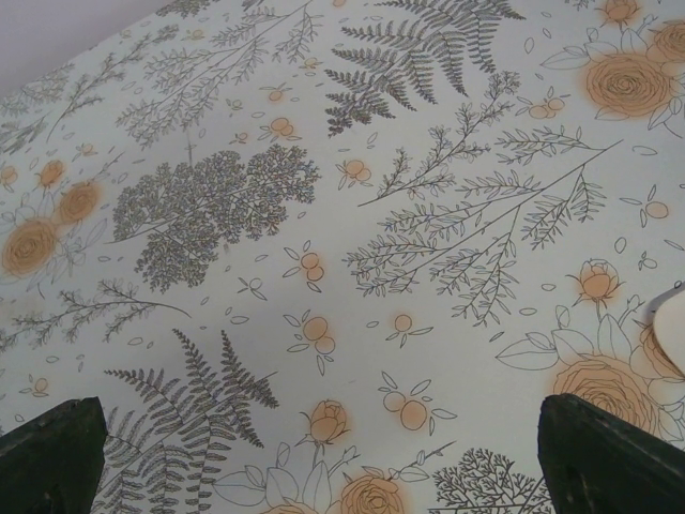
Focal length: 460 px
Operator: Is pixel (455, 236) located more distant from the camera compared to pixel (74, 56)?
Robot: no
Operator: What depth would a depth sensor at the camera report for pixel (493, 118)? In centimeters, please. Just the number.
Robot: 26.3
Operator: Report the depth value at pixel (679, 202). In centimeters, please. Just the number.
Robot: 22.8
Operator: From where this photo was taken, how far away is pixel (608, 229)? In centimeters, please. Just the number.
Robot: 22.8
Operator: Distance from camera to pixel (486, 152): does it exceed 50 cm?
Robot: no
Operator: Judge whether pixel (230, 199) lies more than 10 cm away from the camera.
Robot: yes
